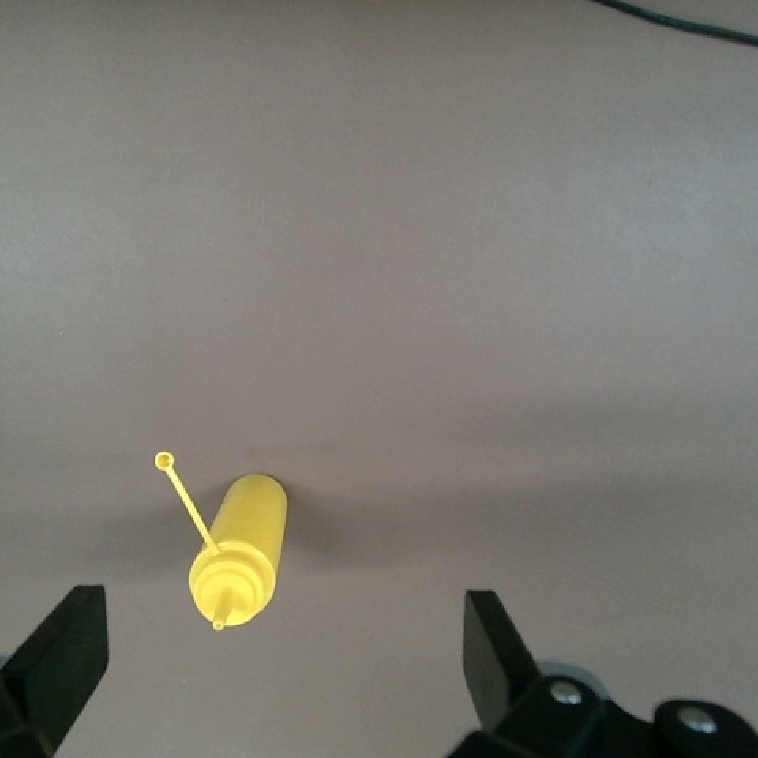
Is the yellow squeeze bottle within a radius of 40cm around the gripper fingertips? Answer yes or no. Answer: Yes
